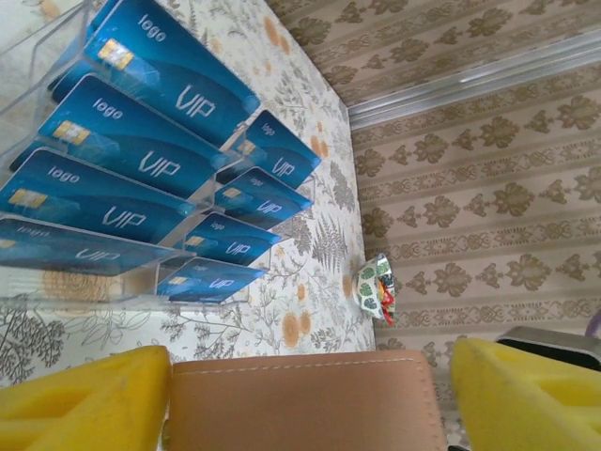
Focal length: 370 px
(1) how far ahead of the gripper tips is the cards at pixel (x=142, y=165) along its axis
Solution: Around 10 centimetres to go.
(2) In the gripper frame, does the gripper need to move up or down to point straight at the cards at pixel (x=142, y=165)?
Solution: It's up.
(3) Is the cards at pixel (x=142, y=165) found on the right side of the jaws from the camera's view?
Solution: no
